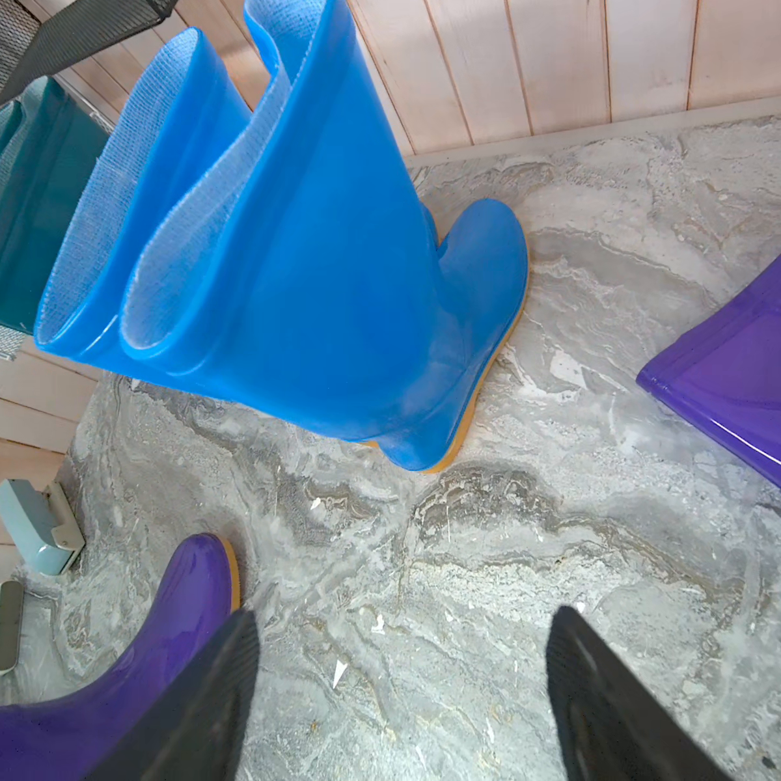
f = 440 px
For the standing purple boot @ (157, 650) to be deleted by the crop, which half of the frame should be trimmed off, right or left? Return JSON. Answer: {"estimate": "left"}
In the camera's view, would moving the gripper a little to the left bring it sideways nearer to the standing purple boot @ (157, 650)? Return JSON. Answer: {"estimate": "yes"}
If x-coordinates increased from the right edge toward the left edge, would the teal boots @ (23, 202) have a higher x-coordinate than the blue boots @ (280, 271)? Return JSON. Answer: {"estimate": "yes"}
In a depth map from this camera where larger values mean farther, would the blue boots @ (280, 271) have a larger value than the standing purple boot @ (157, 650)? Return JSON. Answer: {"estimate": "no"}
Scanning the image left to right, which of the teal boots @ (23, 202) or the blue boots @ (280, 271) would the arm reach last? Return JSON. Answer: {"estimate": "the blue boots"}
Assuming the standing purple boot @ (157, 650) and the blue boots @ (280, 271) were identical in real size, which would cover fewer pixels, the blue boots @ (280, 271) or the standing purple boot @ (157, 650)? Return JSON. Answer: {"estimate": "the standing purple boot"}
